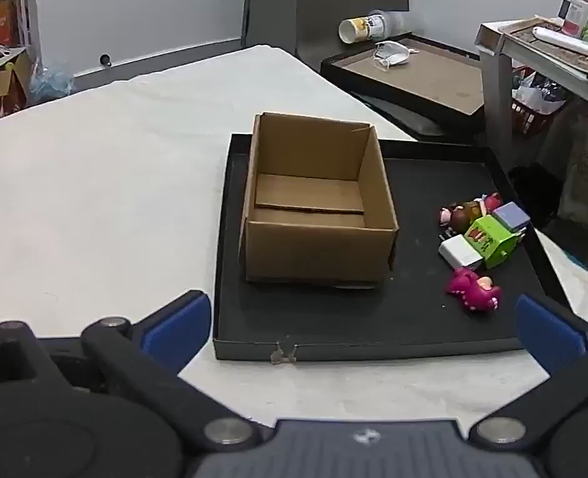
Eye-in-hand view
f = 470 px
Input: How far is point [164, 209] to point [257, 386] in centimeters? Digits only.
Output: 27.5
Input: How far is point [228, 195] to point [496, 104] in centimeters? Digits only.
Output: 49.8
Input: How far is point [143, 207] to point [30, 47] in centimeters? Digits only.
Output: 145.0
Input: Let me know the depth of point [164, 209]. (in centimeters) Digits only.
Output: 59.9
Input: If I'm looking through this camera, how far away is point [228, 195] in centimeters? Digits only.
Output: 60.9
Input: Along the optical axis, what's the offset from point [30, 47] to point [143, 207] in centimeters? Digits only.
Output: -93.5
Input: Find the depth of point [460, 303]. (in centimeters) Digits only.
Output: 52.5
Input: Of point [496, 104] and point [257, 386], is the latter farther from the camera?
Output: no
